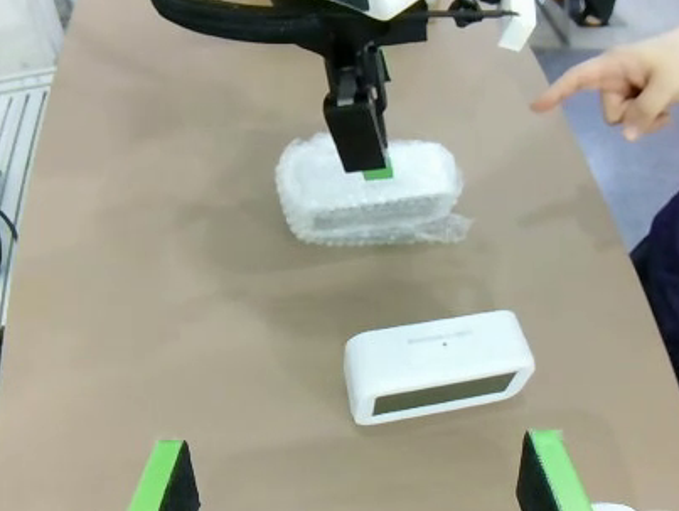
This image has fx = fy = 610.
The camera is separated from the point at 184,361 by 490mm.
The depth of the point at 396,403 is 437mm.
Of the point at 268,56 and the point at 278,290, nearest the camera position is the point at 278,290.
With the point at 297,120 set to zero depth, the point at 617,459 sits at -191mm.
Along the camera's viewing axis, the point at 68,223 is 563mm out.
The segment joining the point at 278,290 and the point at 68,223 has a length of 225mm.
